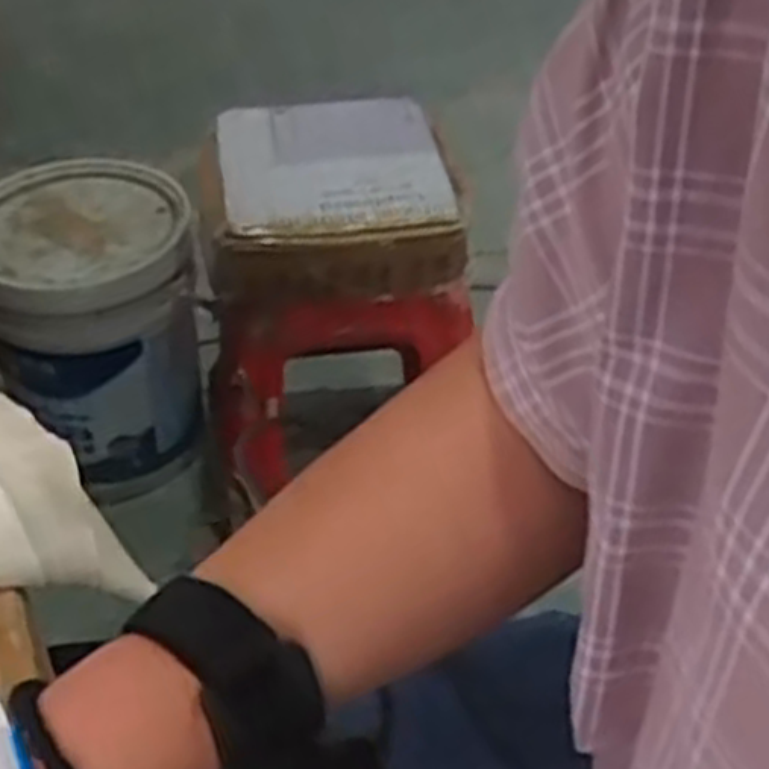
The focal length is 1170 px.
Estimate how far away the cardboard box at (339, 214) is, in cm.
139.4
